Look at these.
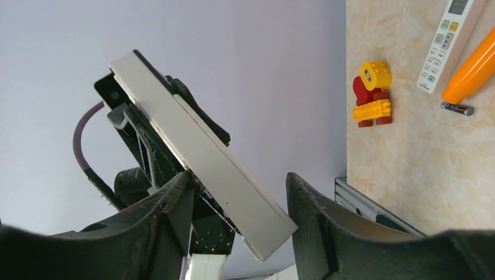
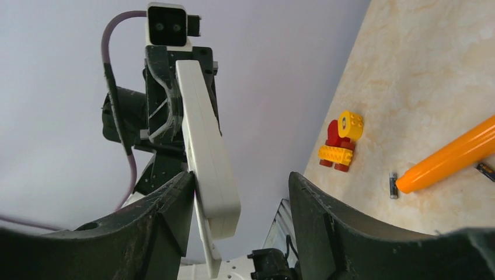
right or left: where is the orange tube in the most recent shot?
Right
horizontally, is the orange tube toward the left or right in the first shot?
Right
